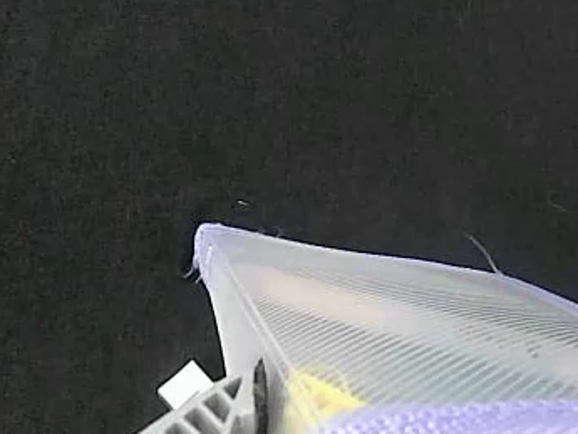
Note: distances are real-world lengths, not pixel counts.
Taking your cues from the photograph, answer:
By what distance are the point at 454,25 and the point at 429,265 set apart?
4.35 inches

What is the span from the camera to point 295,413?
11.6cm

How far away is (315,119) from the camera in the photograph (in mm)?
316

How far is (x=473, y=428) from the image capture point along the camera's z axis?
0.332ft

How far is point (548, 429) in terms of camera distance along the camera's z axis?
102mm

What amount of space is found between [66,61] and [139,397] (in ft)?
0.440

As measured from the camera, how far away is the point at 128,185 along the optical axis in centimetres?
29.9

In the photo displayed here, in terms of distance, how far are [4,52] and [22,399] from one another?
13.2 centimetres

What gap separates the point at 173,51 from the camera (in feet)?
1.038

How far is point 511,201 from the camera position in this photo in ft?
1.037

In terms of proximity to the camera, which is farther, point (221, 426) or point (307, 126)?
point (307, 126)

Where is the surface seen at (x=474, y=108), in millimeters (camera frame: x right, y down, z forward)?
(80, -47, 326)

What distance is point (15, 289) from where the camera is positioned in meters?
0.282

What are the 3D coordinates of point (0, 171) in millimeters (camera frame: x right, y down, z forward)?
(-106, -16, 294)

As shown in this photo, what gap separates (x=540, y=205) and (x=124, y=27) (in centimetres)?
18.6

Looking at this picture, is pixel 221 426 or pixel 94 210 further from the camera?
pixel 94 210

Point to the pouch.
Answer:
(501, 351)
